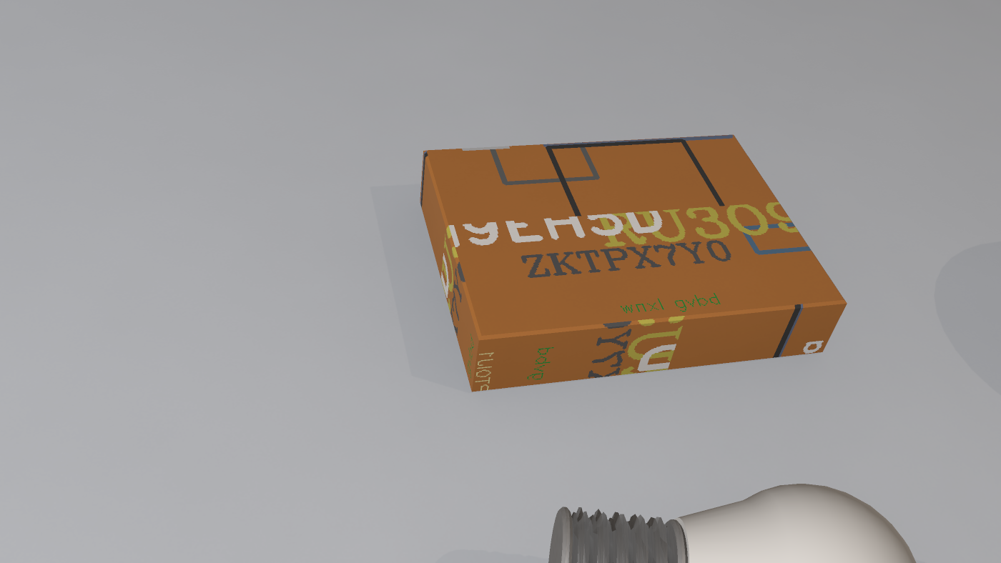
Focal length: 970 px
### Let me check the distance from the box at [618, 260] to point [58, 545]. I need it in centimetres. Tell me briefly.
About 16.3 cm apart.

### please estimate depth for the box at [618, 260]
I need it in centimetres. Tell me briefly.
Roughly 28.3 cm from the viewpoint.

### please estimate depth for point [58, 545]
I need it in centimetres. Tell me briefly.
22.4 cm or so.

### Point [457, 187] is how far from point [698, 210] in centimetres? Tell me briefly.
About 7.6 cm.

